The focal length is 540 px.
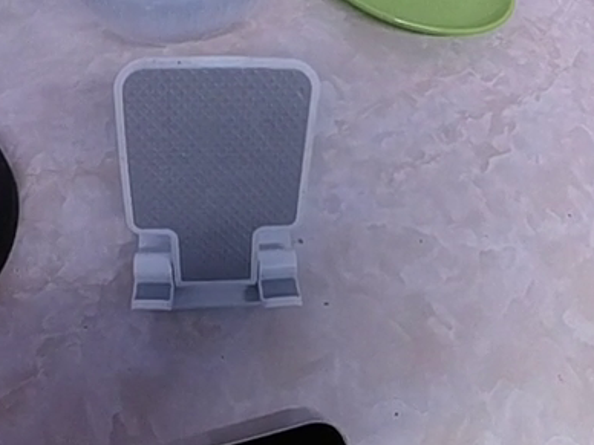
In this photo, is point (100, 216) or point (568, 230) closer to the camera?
point (100, 216)

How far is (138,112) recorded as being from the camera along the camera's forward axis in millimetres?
164

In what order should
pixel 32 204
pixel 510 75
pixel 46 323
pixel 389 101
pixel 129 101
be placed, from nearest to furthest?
pixel 129 101 < pixel 46 323 < pixel 32 204 < pixel 389 101 < pixel 510 75

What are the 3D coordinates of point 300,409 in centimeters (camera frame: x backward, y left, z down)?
(-20.9, -0.1, 7.5)

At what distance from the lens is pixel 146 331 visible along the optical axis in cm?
21.6

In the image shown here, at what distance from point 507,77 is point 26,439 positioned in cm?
33.2

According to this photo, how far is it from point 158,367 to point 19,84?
17.5cm

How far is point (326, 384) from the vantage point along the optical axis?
21.6 centimetres

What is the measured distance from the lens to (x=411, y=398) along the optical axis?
21.7 cm

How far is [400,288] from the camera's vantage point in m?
0.241

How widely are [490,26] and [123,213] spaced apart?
25.1cm

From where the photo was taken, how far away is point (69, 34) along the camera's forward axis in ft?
0.942

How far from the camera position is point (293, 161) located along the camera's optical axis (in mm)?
185

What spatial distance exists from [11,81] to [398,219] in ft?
0.729

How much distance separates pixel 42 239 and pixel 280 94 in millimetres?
134

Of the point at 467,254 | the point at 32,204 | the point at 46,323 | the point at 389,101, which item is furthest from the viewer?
the point at 389,101

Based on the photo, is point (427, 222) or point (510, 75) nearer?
point (427, 222)

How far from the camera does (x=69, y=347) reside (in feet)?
0.680

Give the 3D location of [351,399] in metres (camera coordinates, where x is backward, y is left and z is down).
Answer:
(-0.214, -0.022, 0.073)

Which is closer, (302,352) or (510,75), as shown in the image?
(302,352)

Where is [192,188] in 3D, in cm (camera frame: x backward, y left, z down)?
(-18.6, 3.6, -1.2)

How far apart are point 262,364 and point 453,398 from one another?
0.084m

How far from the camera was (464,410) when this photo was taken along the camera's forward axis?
0.217m
